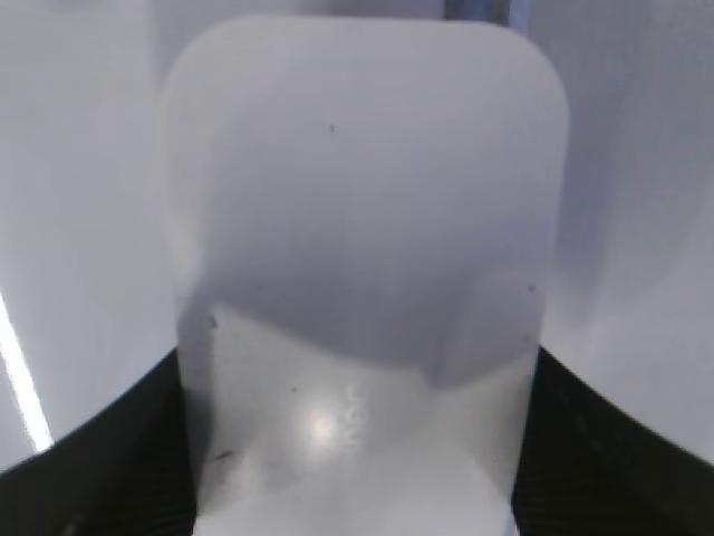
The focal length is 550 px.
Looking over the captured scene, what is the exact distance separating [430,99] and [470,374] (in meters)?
0.048

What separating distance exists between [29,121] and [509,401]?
12.2 cm

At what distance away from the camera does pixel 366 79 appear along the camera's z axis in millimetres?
83

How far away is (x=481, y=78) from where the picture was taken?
8.4cm

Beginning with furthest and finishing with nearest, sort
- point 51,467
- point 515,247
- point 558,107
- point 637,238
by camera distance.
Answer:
point 637,238 → point 558,107 → point 515,247 → point 51,467

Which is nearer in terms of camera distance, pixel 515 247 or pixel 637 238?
pixel 515 247

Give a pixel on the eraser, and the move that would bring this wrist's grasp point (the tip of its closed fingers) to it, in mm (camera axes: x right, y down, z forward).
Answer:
[362,268], offset (2, -22, -31)

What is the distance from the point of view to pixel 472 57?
83 millimetres

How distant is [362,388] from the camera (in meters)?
0.097

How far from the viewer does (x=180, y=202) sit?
0.286 ft

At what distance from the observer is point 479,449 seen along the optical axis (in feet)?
0.337

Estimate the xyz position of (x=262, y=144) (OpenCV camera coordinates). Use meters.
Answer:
(-0.015, -0.016, 0.085)

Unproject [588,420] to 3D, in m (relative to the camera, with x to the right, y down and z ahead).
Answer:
(0.034, 0.026, 0.082)

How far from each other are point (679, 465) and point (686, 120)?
0.104 meters

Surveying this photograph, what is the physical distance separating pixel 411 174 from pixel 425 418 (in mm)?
45

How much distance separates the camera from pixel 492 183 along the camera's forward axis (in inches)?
3.47

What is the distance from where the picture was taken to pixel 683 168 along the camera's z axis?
0.488ft

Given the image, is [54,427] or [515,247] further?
[54,427]
